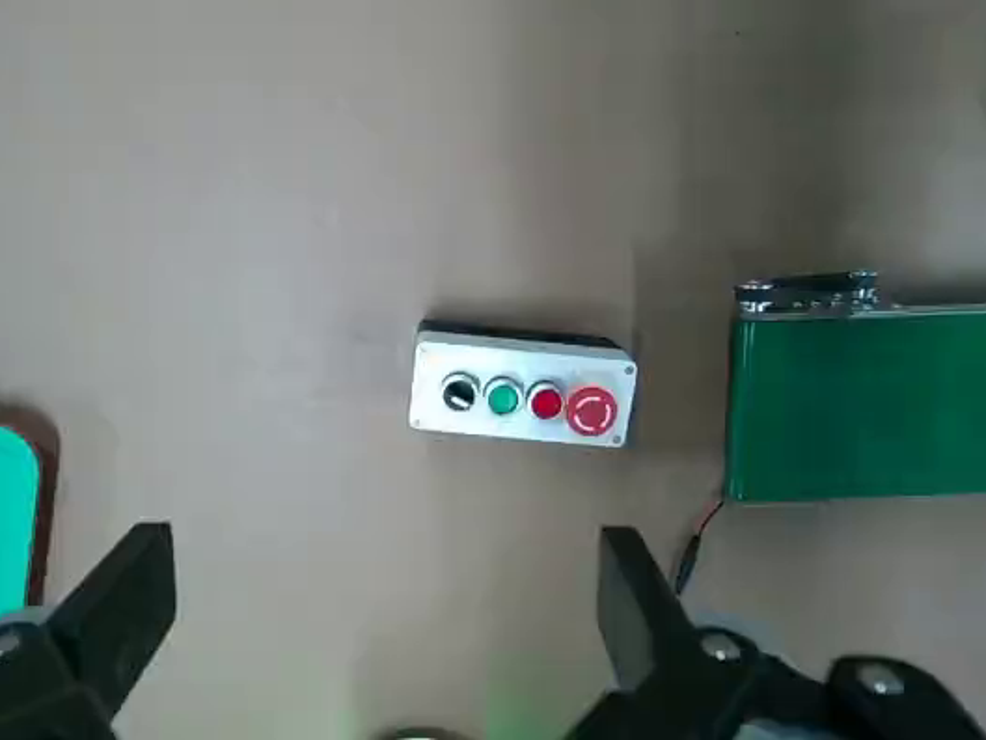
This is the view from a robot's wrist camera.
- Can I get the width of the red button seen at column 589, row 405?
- That'd be about 3.6 centimeters.
